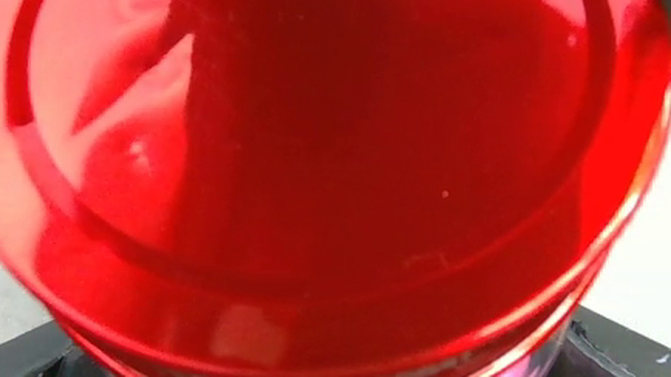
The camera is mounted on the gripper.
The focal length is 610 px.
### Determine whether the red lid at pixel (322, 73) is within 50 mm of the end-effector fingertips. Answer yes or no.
no

